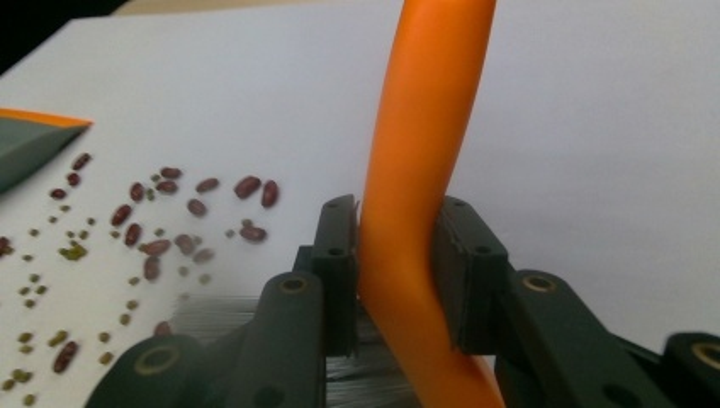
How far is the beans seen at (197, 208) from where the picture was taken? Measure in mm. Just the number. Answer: 224
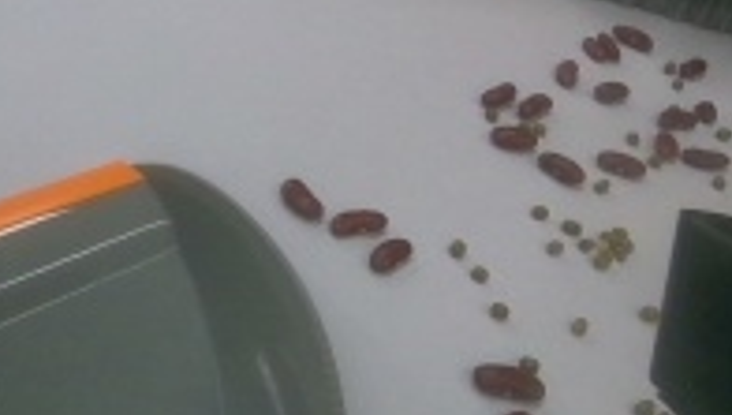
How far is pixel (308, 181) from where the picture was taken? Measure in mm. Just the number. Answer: 260
